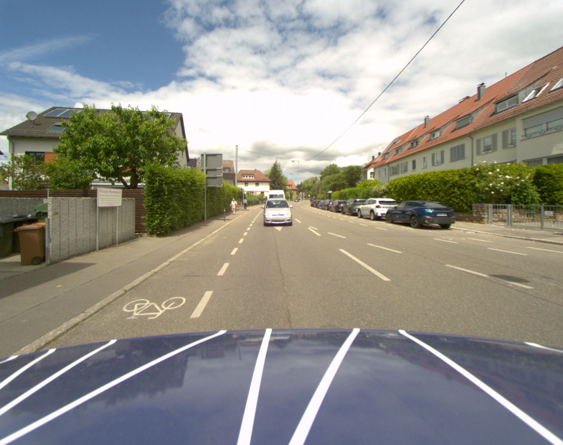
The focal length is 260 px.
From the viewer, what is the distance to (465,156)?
26543 millimetres

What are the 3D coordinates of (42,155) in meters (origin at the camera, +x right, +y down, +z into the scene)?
(-22.04, -6.13, 22.28)

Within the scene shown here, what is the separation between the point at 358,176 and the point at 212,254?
47.2m

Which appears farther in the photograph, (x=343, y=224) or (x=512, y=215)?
(x=343, y=224)

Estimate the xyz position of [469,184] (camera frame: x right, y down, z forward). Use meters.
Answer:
(10.74, -2.25, 15.36)

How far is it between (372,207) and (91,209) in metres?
16.9

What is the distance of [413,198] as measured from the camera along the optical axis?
20.7 m

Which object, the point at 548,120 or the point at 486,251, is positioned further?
the point at 548,120

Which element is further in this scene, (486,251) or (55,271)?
(486,251)

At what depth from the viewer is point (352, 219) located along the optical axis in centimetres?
2122

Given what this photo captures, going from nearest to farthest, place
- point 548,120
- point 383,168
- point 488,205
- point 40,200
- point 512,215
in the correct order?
point 40,200
point 512,215
point 488,205
point 548,120
point 383,168

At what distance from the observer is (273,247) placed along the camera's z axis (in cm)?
926

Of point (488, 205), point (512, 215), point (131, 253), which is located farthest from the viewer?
point (488, 205)

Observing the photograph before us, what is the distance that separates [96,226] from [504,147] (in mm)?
28628

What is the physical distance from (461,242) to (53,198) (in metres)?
16.6

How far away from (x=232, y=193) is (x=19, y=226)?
72.6 feet

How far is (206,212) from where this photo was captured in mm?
17677

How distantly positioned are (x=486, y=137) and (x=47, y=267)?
102 feet

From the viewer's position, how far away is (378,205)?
1852 cm

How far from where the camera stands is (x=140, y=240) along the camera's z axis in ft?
33.2

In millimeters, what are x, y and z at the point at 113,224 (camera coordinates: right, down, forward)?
(-5721, 39, 8535)

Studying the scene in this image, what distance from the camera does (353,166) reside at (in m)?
48.3

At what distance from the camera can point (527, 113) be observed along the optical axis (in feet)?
58.4
